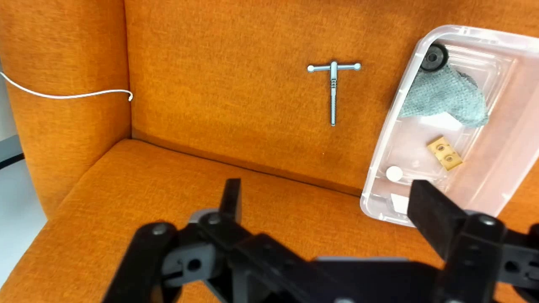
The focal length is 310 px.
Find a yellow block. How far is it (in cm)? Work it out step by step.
Pixel: (445, 153)
Edges: (433, 140), (456, 167)
Apparent size = √((456 - 433)² + (167 - 140)²) = 35 px
True size ≈ 8.2 cm
Depth = focal length · true size / apparent size = 310 · 8.2 / 35 = 72.6 cm
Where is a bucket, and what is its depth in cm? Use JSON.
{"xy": [511, 147], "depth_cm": 62.0}
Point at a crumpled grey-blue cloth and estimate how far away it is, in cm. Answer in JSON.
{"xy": [446, 96], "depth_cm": 62.0}
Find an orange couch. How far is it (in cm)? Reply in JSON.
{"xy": [231, 113], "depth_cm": 78.3}
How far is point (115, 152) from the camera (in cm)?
81.8
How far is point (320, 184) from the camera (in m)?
0.844
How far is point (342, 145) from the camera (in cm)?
77.2
